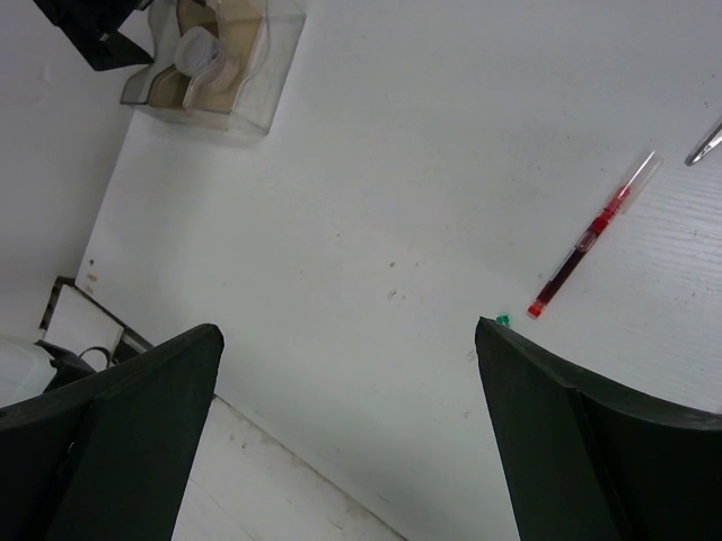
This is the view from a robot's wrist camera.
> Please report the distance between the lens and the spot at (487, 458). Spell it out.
three hundred forty millimetres
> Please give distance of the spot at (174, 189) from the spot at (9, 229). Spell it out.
two hundred seventy-two millimetres
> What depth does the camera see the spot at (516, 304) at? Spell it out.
three hundred forty-seven millimetres
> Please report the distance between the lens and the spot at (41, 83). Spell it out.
six hundred nineteen millimetres
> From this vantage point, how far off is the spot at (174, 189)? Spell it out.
six hundred one millimetres
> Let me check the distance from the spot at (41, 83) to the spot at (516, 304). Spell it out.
six hundred ninety-six millimetres
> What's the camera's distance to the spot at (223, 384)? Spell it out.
four hundred ninety-six millimetres
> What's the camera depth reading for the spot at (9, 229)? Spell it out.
six hundred forty-seven millimetres
